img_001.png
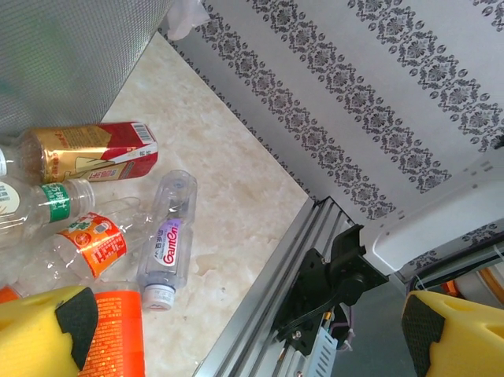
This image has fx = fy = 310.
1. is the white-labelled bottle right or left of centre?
Left.
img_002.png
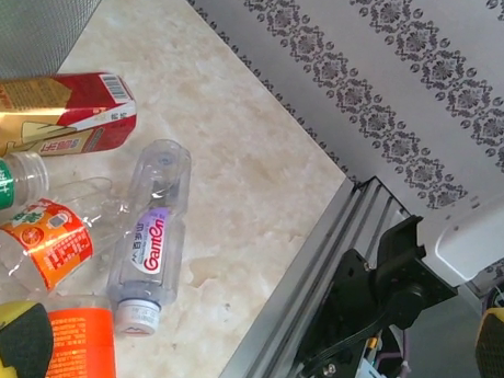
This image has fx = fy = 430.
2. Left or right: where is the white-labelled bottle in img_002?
Left.
